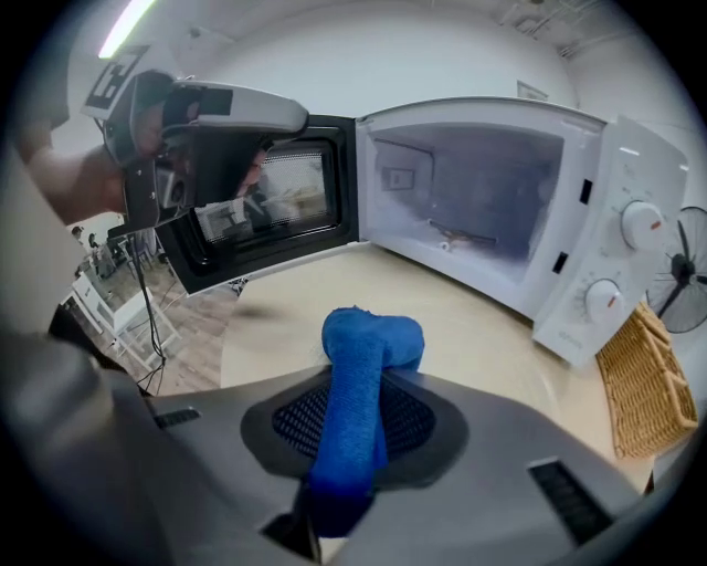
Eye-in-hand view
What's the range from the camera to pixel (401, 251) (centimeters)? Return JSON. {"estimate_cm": 29.0}
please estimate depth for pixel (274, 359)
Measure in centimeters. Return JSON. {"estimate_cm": 15.6}
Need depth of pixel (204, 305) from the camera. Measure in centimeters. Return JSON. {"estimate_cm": 128.8}
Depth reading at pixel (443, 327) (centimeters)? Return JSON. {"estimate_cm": 18.1}
